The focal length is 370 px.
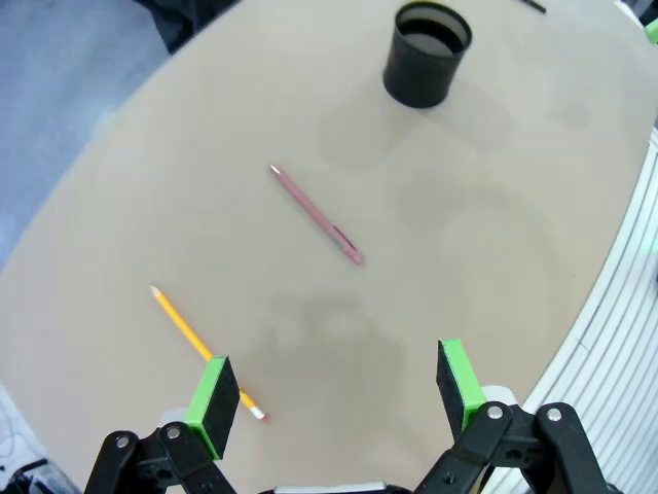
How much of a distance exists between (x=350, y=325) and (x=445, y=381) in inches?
9.55

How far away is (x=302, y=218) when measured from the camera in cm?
38.5

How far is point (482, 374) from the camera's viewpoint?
358mm

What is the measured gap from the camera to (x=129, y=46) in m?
1.504

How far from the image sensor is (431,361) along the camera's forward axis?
36.0cm

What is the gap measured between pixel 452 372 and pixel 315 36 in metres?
0.451

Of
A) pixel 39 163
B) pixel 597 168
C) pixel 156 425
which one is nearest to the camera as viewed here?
pixel 156 425

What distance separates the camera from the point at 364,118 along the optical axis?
0.404 meters

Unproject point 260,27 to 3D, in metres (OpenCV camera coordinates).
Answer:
(-0.096, -0.308, 0.427)

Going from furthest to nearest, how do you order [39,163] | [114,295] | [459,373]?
1. [39,163]
2. [114,295]
3. [459,373]

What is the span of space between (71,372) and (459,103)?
1.874 feet

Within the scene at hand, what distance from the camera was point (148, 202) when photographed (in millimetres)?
388

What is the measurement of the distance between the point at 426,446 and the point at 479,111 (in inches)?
15.29

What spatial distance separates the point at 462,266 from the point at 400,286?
71 millimetres

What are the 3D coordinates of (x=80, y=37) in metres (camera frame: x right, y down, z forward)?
(-1.467, -1.278, 1.532)

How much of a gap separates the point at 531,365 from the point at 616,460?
0.238 metres

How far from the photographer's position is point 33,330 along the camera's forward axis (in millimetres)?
361

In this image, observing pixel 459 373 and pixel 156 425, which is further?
pixel 156 425

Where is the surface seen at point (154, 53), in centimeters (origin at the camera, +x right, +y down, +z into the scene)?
(-87.4, -100.3, 149.2)

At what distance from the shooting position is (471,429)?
8.9 centimetres

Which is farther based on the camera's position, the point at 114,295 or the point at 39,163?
the point at 39,163

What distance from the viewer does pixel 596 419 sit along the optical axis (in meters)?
0.347
